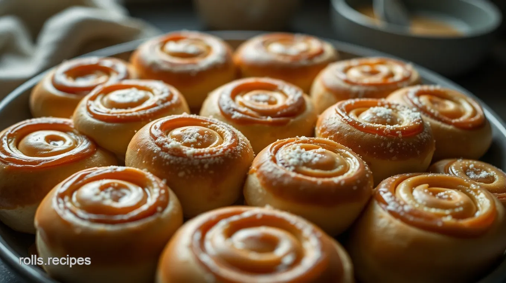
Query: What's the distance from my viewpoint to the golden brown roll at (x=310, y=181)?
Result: approximately 0.383m
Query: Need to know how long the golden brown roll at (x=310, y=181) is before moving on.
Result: approximately 0.068m
